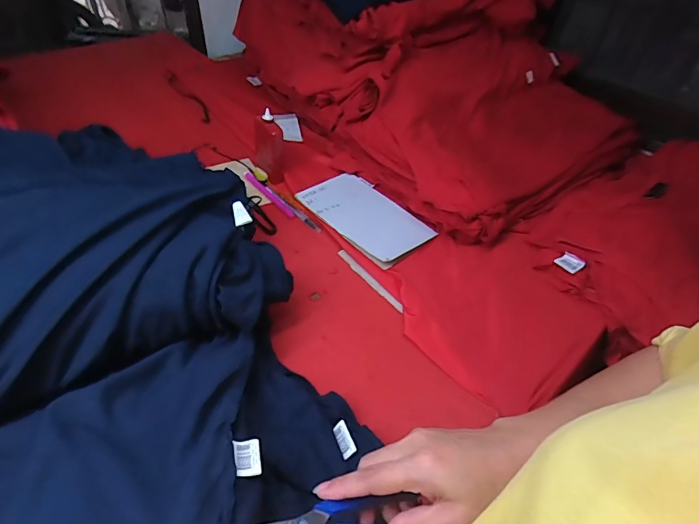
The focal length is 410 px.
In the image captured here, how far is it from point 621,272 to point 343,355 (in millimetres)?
415

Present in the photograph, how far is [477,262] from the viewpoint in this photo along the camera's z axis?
0.607 m

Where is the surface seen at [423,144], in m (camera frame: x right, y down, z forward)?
(0.119, -0.190, 0.656)

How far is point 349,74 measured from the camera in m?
0.727

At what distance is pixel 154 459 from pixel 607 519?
302 millimetres

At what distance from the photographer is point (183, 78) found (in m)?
0.940

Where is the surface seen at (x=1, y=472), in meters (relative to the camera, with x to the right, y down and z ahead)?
(-0.289, 0.175, 0.339)

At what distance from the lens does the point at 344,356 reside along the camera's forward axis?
0.492m

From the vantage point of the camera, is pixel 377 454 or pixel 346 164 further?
pixel 346 164

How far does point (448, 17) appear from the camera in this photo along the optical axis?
2.461 ft

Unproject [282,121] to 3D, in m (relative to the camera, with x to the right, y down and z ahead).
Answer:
(-0.134, -0.279, 0.809)

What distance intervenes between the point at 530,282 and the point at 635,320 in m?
0.138

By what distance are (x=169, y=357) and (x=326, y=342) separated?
17.8 centimetres

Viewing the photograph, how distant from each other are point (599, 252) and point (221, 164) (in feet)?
2.025

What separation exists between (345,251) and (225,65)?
613 mm

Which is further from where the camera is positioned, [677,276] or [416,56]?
[416,56]

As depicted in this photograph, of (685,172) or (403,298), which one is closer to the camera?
(403,298)

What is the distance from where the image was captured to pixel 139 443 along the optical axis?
0.329m

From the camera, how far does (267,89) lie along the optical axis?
0.928 metres

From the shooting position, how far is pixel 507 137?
31.11 inches

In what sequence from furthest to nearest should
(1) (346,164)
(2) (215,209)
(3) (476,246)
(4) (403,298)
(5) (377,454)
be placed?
(1) (346,164) → (3) (476,246) → (4) (403,298) → (2) (215,209) → (5) (377,454)

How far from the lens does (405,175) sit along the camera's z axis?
0.668 meters

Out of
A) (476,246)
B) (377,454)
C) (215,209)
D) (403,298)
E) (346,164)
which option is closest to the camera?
(377,454)
